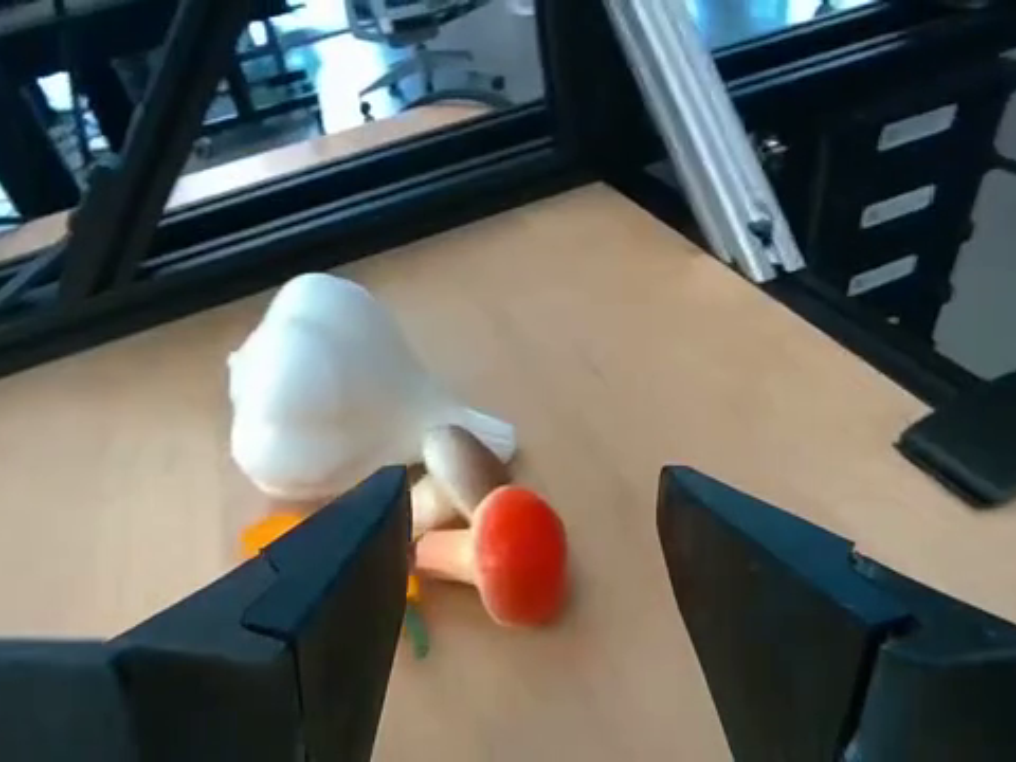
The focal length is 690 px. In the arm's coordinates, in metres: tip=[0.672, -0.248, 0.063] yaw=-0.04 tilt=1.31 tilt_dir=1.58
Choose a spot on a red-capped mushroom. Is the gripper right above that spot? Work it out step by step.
Red-capped mushroom: at (506, 555)
Going straight down, the gripper lands at: (576, 683)
Gap right in the image ≈ -0.011 m
Gap up in the image ≈ 0.019 m
Image right, in the arm's axes = (cos(yaw), sin(yaw)) = (cos(-0.04), sin(-0.04)) = (0.999, -0.040)
Image up, in the arm's axes = (-sin(yaw), cos(yaw)) = (0.040, 0.999)
Move = gap right × image right + gap up × image up = -0.011 × (0.999, -0.040) + 0.019 × (0.040, 0.999) = (-0.010, 0.019) m
Target = tip + move = (0.672, -0.248) + (-0.010, 0.019) = (0.662, -0.229) m
Distance to move = √((-0.010)² + 0.019²) = 0.021 m
Lined up (within 0.02 m)? 0.021 ≥ 0.02, so no
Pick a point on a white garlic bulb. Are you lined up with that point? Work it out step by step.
White garlic bulb: at (327, 392)
Going straight down, the gripper lands at: (576, 683)
Gap right in the image ≈ -0.050 m
Gap up in the image ≈ 0.057 m
Image right, in the arm's axes = (cos(yaw), sin(yaw)) = (cos(-0.04), sin(-0.04)) = (0.999, -0.040)
Image up, in the arm's axes = (-sin(yaw), cos(yaw)) = (0.040, 0.999)
Move = gap right × image right + gap up × image up = -0.050 × (0.999, -0.040) + 0.057 × (0.040, 0.999) = (-0.048, 0.059) m
Target = tip + move = (0.672, -0.248) + (-0.048, 0.059) = (0.624, -0.189) m
Distance to move = √((-0.048)² + 0.059²) = 0.076 m
Lined up (within 0.02 m)? 0.076 ≥ 0.02, so no
